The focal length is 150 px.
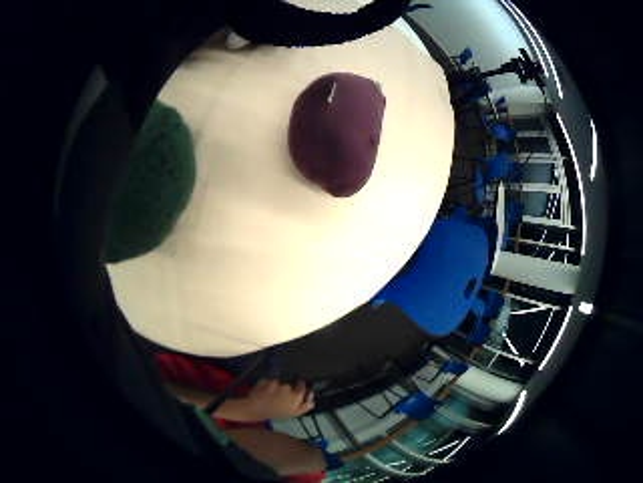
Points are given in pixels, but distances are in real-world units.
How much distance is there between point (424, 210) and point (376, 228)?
0.145 m

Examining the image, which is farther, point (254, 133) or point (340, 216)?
point (340, 216)

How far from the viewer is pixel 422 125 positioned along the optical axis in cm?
24.0

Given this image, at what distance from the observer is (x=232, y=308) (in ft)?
0.505

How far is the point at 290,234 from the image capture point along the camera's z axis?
0.174 metres

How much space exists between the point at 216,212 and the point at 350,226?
166mm

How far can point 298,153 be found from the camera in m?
0.121

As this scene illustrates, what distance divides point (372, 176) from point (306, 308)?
8.36 inches

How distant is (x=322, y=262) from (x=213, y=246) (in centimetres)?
13.2

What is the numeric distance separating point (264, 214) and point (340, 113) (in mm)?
121

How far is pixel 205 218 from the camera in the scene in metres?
0.132

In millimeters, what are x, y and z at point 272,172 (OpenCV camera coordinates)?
(-58, -65, 151)

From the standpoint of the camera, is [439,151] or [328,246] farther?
[439,151]

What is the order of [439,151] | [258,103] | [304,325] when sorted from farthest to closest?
1. [439,151]
2. [304,325]
3. [258,103]

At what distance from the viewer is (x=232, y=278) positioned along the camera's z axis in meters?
0.152

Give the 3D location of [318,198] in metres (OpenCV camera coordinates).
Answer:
(-0.010, -0.041, 0.180)

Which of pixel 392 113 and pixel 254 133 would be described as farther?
pixel 392 113

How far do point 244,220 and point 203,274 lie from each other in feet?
0.262

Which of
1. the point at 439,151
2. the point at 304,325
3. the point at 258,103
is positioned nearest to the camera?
the point at 258,103

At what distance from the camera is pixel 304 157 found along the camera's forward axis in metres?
0.120

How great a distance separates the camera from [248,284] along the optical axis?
16.0 centimetres

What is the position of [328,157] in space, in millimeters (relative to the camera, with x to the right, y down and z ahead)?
(2, -59, 113)

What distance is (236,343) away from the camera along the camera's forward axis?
0.160 meters
